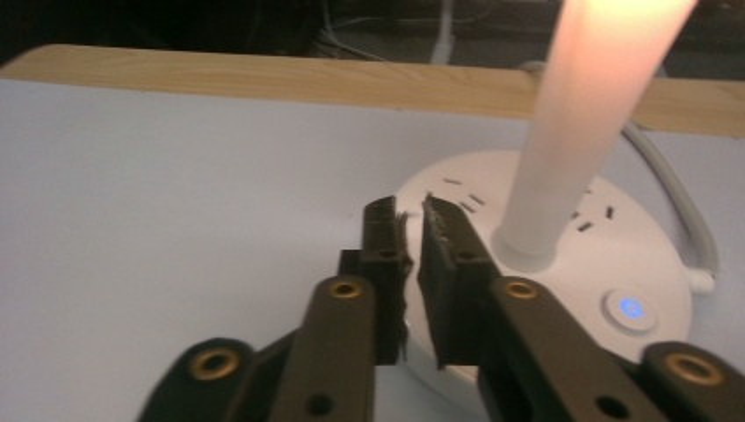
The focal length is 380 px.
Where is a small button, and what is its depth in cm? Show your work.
Pixel: (629, 310)
Opposite edges: (605, 311), (654, 311)
Size in the image = 654 - 605 = 49 px
Real size: about 1.7 cm
Depth = focal length * real size / size in the image = 380 * 1.7 / 49 = 13.2 cm
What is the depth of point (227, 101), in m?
0.278
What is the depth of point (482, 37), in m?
1.518
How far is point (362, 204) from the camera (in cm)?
20.7
